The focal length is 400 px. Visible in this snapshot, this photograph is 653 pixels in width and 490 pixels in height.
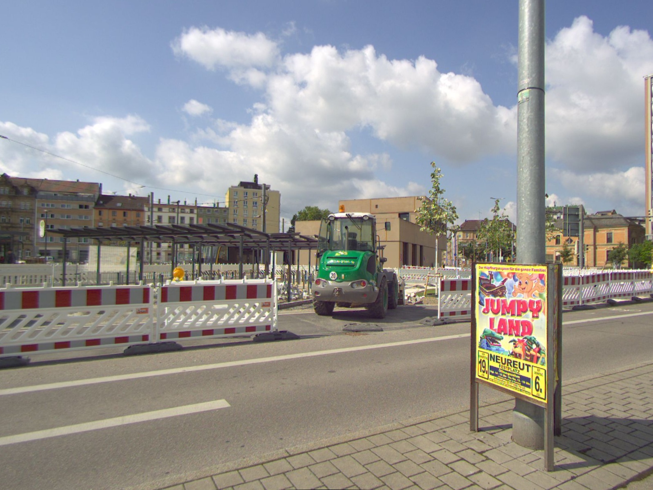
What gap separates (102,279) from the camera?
19033 millimetres

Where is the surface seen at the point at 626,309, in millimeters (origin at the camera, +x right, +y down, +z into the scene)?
(8876, 1838, 11787)

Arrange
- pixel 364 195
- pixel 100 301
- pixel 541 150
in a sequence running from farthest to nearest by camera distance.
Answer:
pixel 364 195 > pixel 100 301 > pixel 541 150

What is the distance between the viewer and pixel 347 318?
9796 mm

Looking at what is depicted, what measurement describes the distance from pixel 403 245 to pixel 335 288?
23950 mm

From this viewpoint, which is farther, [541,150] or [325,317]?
[325,317]

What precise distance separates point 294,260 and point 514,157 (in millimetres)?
31614

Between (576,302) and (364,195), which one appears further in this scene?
(364,195)

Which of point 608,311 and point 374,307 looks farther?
point 608,311

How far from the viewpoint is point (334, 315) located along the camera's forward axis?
1031cm

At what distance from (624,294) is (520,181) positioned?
16.5 meters

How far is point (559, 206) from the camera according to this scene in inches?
1314

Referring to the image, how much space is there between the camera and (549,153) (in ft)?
9.51

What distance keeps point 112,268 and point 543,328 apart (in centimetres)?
1858

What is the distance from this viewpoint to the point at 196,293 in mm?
7104

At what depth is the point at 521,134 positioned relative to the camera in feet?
9.58

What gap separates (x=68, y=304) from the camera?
6.33 m

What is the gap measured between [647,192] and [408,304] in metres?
91.1

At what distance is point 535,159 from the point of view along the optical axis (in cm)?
287

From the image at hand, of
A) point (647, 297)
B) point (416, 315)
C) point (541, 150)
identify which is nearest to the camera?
point (541, 150)

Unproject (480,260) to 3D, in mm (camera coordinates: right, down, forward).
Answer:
(1176, 112, 3062)

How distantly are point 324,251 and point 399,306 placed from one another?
333 centimetres

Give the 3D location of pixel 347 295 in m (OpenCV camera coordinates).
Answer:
(0.53, 1.18, 9.81)
